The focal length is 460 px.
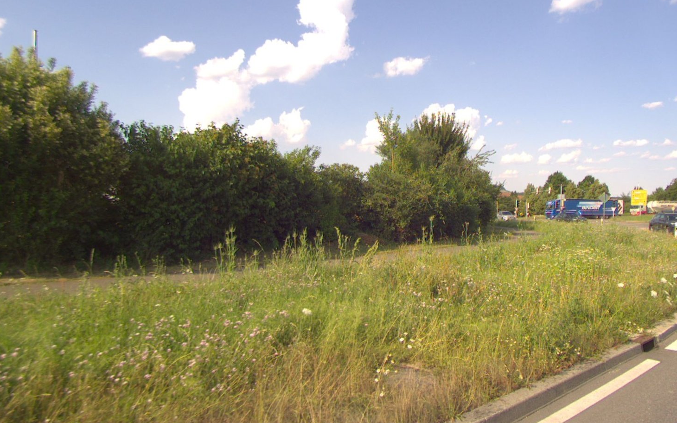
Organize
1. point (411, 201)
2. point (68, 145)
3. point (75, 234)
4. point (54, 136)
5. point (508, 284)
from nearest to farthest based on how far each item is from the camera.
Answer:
point (508, 284) → point (54, 136) → point (68, 145) → point (75, 234) → point (411, 201)

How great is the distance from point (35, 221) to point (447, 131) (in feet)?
103

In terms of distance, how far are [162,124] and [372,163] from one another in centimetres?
1193

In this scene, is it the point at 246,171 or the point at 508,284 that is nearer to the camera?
the point at 508,284

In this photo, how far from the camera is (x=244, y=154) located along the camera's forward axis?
12.4 metres

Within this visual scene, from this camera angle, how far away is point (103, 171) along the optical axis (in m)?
9.12

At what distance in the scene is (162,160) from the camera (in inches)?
404

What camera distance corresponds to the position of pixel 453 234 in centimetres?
2074

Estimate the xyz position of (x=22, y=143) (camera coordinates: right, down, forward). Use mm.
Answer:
(-5566, -1158, 8536)

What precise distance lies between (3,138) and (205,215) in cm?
424

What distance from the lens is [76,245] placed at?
9928 mm

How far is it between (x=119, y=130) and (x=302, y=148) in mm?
6689

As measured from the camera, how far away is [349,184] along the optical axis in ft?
55.7

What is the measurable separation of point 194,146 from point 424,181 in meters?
8.91

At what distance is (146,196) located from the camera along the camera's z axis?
10.4 metres

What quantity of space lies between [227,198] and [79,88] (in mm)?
3696

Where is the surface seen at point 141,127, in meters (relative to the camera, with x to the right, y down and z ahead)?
(-4.44, -1.84, 10.77)

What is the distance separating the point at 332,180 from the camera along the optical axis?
15467 mm

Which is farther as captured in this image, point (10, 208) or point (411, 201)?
point (411, 201)

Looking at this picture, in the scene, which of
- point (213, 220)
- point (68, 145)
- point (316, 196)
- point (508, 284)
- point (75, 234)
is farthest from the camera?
point (316, 196)

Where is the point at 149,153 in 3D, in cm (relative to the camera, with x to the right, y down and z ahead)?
(-424, -125, 1067)

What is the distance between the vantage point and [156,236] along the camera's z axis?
10.4 meters

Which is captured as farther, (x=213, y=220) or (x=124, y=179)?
(x=213, y=220)
